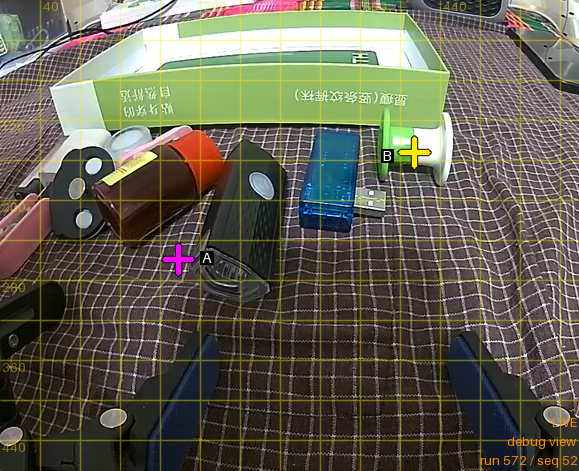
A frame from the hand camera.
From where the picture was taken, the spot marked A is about 149 millimeters away.
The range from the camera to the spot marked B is 158 millimeters.
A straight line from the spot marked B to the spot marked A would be 108 millimeters long.
